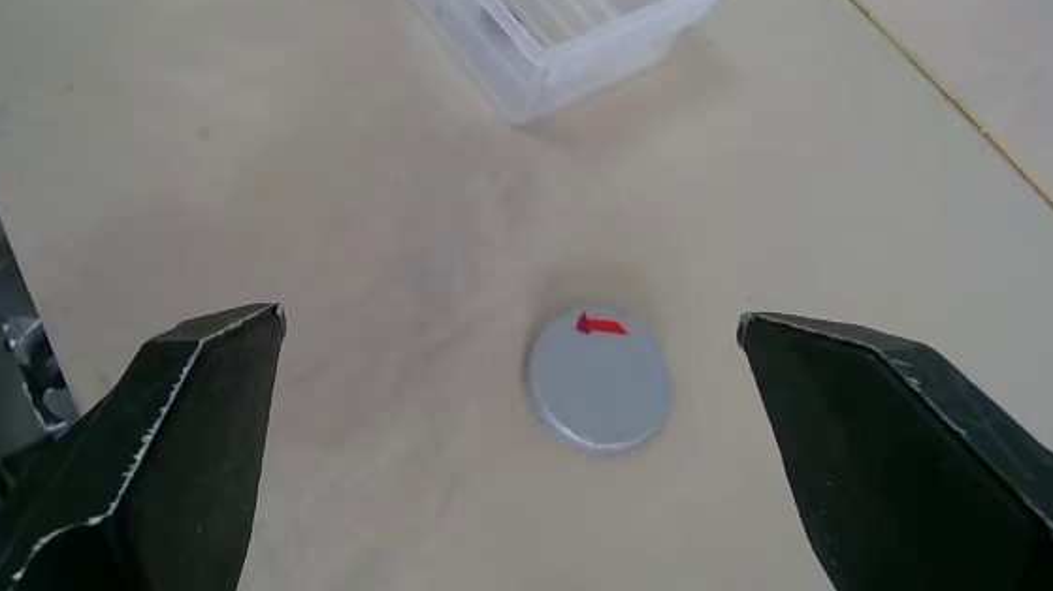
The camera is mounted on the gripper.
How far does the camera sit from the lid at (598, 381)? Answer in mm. About 251 mm from the camera.
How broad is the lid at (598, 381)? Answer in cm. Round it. About 5 cm, judging by the image.
